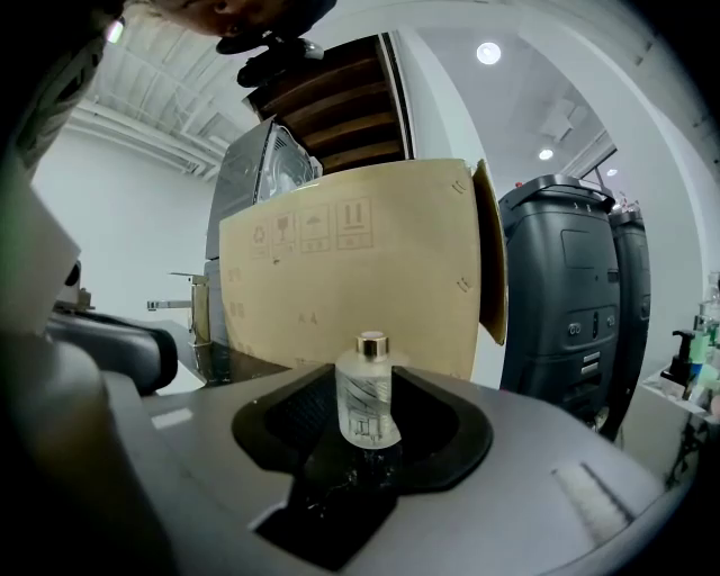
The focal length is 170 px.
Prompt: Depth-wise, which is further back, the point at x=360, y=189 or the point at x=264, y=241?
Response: the point at x=264, y=241

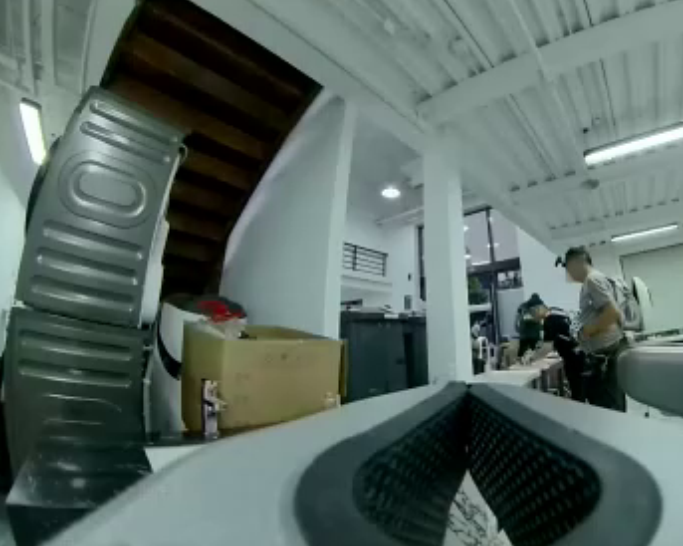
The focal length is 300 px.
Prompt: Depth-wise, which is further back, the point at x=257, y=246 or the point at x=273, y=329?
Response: the point at x=257, y=246

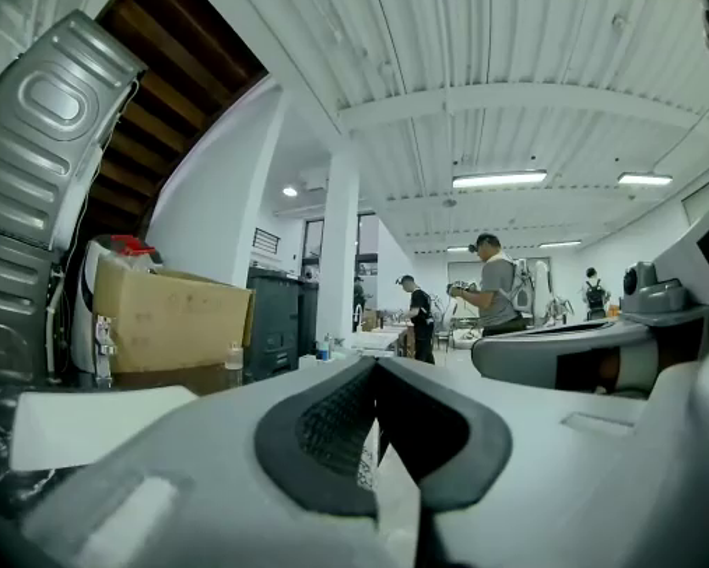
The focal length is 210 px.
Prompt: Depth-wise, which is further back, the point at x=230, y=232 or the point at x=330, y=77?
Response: the point at x=330, y=77

